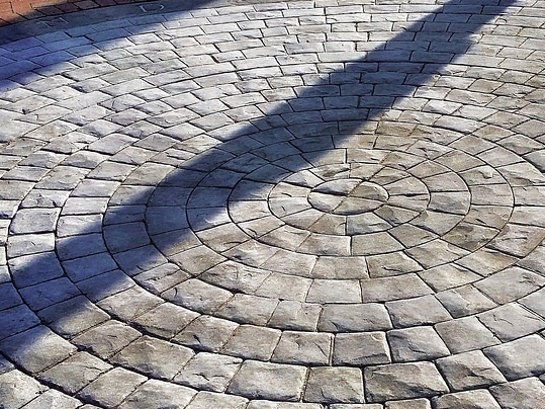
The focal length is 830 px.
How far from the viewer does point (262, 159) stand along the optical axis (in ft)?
18.0

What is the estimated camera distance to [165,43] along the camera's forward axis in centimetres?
781

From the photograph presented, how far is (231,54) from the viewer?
24.2 feet

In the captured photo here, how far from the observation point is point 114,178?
17.7ft

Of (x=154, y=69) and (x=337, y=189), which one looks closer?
(x=337, y=189)

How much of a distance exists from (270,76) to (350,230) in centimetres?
255

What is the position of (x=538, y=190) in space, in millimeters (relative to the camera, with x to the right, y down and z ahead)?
(1562, -81, 4826)

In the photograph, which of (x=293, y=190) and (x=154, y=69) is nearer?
(x=293, y=190)

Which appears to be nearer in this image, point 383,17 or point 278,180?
point 278,180

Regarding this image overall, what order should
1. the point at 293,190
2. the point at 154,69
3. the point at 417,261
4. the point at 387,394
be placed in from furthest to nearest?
1. the point at 154,69
2. the point at 293,190
3. the point at 417,261
4. the point at 387,394

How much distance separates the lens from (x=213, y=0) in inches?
349

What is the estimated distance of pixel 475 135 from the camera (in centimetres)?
560

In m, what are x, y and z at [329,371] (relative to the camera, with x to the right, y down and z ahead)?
(0.25, 0.73, 3.60)

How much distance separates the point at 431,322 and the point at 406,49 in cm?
386

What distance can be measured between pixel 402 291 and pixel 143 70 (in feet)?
12.8

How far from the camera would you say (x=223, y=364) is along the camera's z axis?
369 centimetres

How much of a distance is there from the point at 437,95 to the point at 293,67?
52.0 inches

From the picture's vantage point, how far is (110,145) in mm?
5865

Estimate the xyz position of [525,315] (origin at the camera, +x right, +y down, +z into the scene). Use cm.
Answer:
(119, 52, 382)

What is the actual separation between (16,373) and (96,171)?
1.99 metres

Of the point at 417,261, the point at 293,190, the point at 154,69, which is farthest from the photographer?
the point at 154,69

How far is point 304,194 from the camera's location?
197 inches

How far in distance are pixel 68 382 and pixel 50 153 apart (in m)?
2.49
